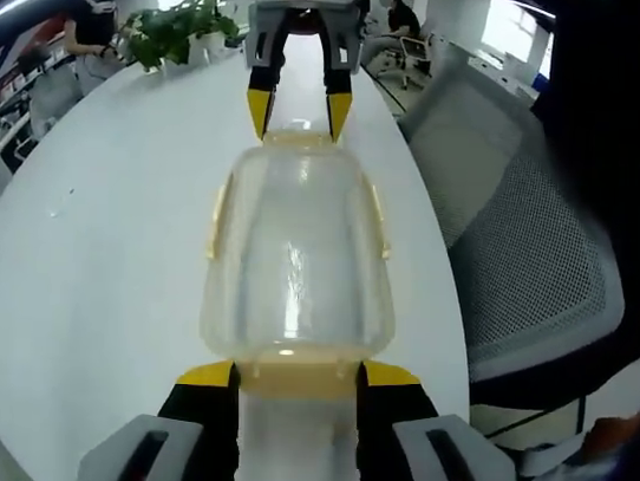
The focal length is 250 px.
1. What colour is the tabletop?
The tabletop is white.
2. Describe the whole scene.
A see-through container with yellowish edges is in the middle of the view, between gripper fingers with yellow and black tips, over a long table. Leafy green plants stand near the far end, and an office chair is on the right. People and more furniture can be seen in the background of what looks like an office.
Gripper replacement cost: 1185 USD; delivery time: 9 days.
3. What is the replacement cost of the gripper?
The gripper's replacement cost is 1185 USD.
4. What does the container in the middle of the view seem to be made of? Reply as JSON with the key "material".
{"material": "clear plastic"}
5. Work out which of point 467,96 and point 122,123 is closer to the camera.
point 467,96
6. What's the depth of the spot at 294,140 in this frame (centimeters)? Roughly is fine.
21 cm.
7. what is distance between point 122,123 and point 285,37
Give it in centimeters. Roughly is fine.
Around 49 cm.
